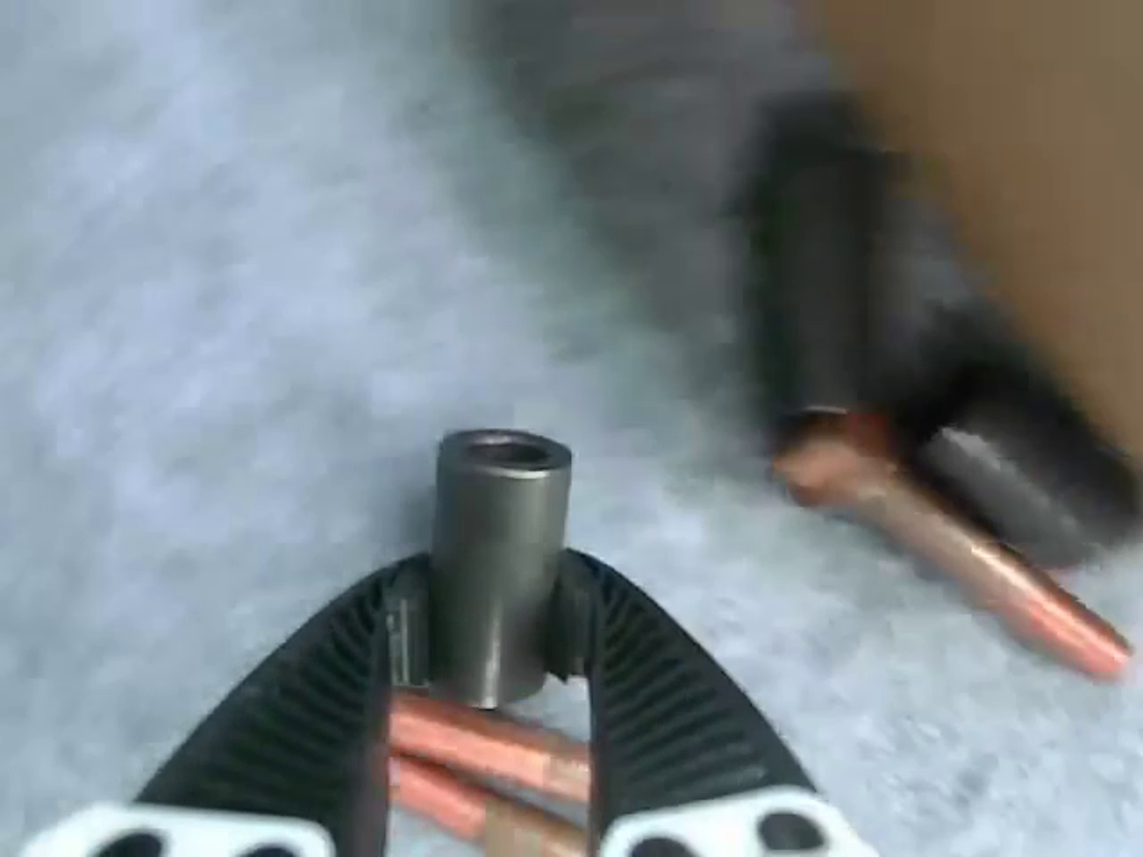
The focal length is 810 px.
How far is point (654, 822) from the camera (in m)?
0.076
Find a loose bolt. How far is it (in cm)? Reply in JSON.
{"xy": [965, 565], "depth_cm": 13.2}
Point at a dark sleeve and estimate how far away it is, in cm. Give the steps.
Location: (500, 538)
Opposite edges: (486, 708), (506, 428)
Size in pixels = √((506 − 486)² + (708 − 428)²) = 281 px
Real size ≈ 3.9 cm
Depth = focal length × real size ÷ size in pixels = 810 × 3.9 ÷ 281 = 11.2 cm
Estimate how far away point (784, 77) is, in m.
0.127
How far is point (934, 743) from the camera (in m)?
0.149
